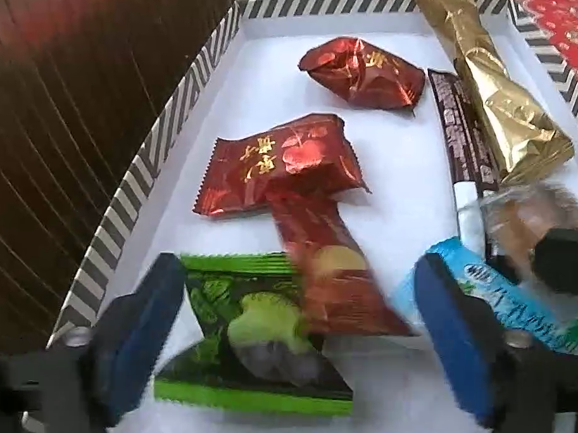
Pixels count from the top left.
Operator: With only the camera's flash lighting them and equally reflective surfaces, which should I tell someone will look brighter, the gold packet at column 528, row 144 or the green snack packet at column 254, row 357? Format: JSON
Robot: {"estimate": "the green snack packet"}
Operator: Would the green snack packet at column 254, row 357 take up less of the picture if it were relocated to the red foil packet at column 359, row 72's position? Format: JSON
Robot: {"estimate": "yes"}
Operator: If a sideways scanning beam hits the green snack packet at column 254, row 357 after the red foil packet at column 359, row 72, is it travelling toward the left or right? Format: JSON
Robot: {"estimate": "left"}
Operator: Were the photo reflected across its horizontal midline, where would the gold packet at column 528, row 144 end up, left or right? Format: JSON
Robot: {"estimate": "right"}
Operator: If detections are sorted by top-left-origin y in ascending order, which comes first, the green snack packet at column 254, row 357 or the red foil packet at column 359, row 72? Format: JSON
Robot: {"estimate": "the red foil packet"}
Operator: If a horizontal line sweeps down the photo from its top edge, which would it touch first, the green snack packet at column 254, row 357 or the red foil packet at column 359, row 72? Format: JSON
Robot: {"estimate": "the red foil packet"}
